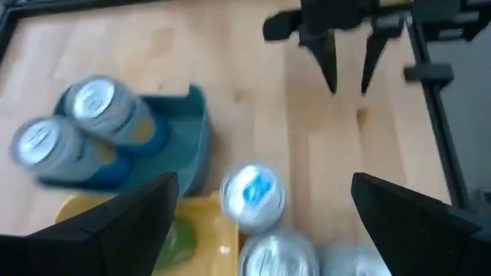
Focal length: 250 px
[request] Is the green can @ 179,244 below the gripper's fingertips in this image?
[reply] yes
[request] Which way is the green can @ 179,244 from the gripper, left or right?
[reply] left
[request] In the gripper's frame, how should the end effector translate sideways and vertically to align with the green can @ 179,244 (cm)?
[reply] 8.7 to the left, 15.0 down
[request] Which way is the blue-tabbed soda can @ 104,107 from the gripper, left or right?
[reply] left
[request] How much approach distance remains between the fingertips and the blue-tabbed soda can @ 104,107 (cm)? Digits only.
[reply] 17.0
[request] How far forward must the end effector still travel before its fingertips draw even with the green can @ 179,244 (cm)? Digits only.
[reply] 12.4
